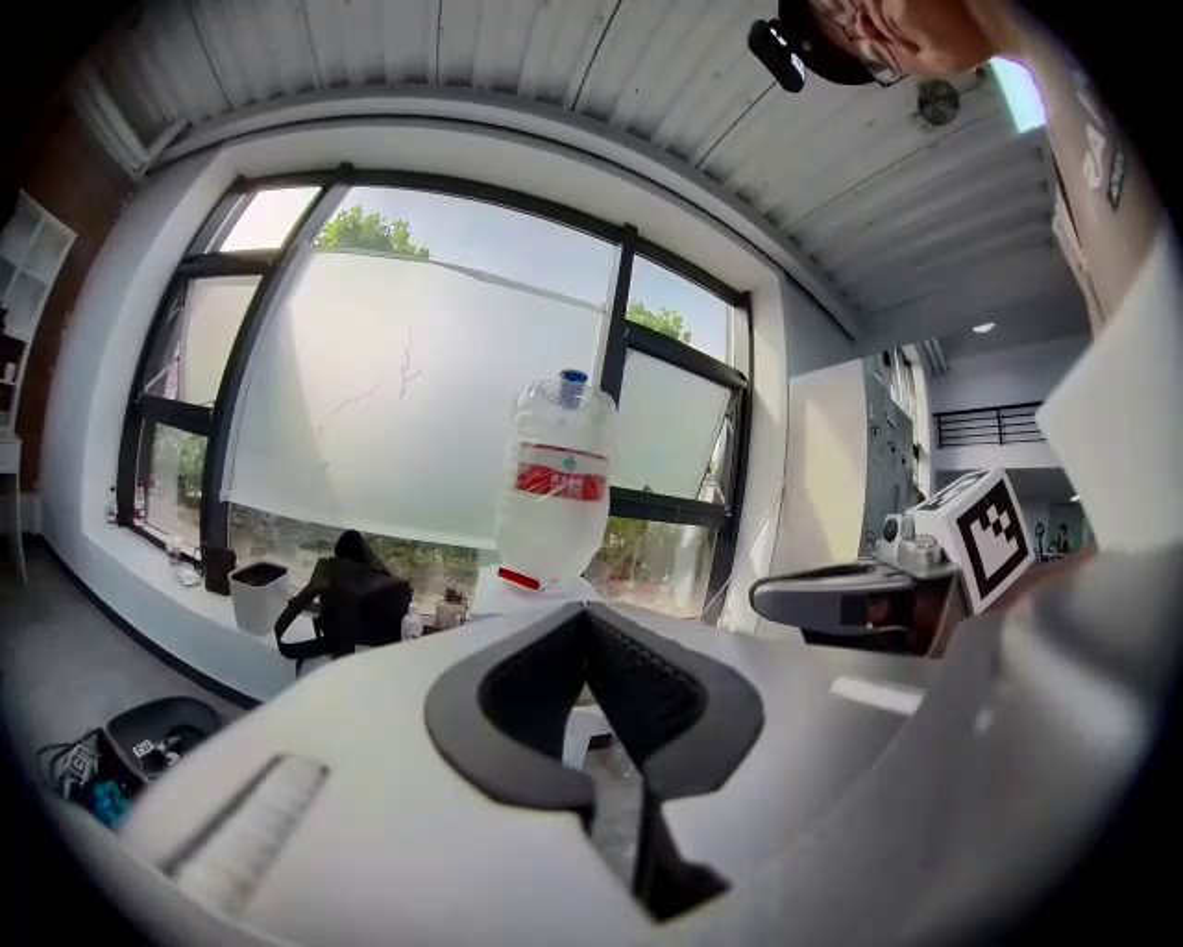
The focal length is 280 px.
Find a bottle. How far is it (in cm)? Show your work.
Pixel: (551, 518)
Edge pixels: (506, 474), (607, 486)
Span in the image = sqrt((607 - 506)^2 + (486 - 474)^2) = 102 px
Actual span ≈ 21.7 cm
Distance = focal length * actual span / span in the image = 280 * 21.7 / 102 = 59.6 cm
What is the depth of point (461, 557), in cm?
113.1
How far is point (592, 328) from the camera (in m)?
1.31
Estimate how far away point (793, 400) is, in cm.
129.1
